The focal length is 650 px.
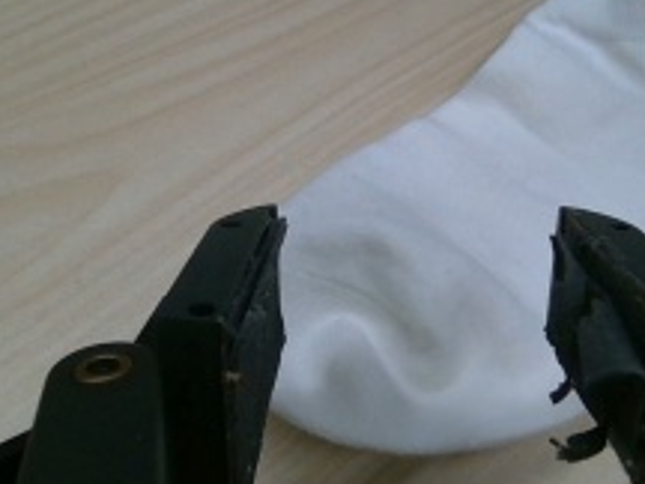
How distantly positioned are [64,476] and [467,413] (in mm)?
91

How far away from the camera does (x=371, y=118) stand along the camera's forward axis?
18.4 centimetres

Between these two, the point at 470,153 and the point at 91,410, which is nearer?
the point at 91,410

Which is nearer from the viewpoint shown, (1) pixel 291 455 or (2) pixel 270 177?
(1) pixel 291 455

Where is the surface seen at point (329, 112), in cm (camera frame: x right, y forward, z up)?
(0.2, 18.4, 3.7)

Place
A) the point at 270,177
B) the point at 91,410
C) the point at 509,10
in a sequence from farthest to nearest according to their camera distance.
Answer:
the point at 509,10, the point at 270,177, the point at 91,410

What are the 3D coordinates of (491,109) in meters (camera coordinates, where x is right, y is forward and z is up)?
(0.047, 0.178, 0.037)

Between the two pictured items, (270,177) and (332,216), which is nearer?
(332,216)

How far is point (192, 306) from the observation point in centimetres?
7.5

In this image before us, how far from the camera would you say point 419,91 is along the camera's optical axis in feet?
0.628

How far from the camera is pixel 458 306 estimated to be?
0.126 metres

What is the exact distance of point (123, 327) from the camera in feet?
0.474

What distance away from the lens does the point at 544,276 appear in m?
0.146

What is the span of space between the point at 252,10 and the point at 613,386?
16.8 cm

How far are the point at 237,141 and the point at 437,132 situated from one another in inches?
2.11

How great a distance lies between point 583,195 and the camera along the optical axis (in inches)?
6.52

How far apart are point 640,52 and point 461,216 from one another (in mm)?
84

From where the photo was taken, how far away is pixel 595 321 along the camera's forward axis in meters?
0.083

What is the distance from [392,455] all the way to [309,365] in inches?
1.23

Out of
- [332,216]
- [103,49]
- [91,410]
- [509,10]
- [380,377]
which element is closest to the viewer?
[91,410]

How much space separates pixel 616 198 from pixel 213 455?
13.2cm

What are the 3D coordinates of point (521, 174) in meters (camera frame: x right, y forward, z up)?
(0.052, 0.167, 0.018)

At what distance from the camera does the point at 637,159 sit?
0.171 metres
